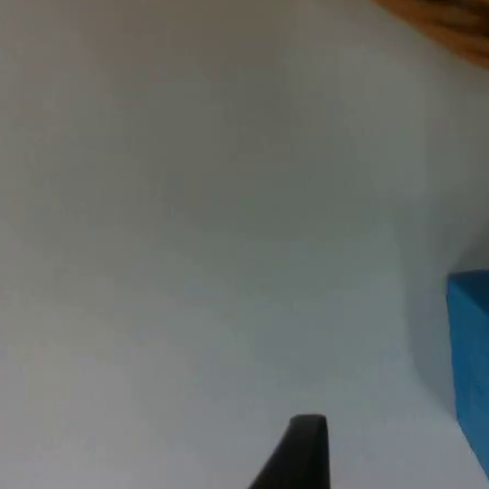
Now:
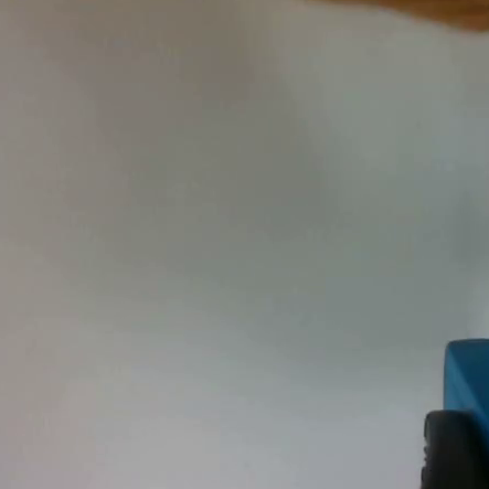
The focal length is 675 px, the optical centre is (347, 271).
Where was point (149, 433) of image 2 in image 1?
[132, 377]
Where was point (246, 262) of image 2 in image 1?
[294, 240]
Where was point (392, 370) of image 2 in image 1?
[393, 393]
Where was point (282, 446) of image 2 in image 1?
[258, 432]
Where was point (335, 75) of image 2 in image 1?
[447, 93]
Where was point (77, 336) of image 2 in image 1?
[98, 256]
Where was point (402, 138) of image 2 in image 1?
[486, 175]
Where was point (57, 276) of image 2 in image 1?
[102, 190]
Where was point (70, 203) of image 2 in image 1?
[144, 123]
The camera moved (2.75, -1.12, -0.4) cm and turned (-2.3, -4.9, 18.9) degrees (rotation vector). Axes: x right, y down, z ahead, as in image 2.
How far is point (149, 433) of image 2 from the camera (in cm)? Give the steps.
Same point in image 1: (132, 377)
Lens distortion: small
Corrected for the turn = (132, 377) rotated by (2.3, 4.9, -18.9) degrees = (234, 401)
Disparity in x = 234 - 149 = 85 px
Pixels from centre = 234 - 347 = -113 px
Depth = (focal length × move right - pixels from centre × move ahead) / disparity = (675 × 2.75 - (-113) × (-0.4)) / 85 = (1856.25 - 45.2) / 85 = 1811.05 / 85 = 21.3 cm
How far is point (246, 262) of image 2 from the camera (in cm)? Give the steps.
Same point in image 1: (294, 240)
Lens distortion: small
Corrected for the turn = (294, 240) rotated by (2.3, 4.9, -18.9) degrees = (339, 223)
Disparity in x = 339 - 246 = 93 px
Pixels from centre = 339 - 347 = -8 px
Depth = (focal length × move right - pixels from centre × move ahead) / disparity = (675 × 2.75 - (-8) × (-0.4)) / 93 = (1856.25 - 3.2) / 93 = 1853.05 / 93 = 19.9 cm
